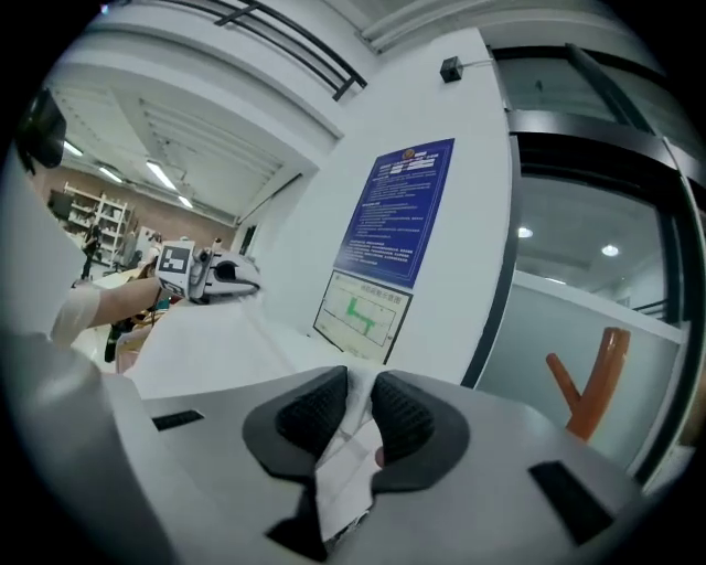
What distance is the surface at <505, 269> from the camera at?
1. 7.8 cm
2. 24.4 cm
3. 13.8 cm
2. 24.4 cm
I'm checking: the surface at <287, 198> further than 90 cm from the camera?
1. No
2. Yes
2. Yes
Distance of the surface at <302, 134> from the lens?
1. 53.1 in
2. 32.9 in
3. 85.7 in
2. 32.9 in
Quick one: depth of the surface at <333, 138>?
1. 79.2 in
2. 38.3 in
2. 38.3 in
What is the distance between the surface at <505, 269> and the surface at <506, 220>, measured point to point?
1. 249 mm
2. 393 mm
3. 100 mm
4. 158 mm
3. 100 mm
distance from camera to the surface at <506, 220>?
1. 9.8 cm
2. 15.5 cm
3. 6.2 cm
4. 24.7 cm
4. 24.7 cm
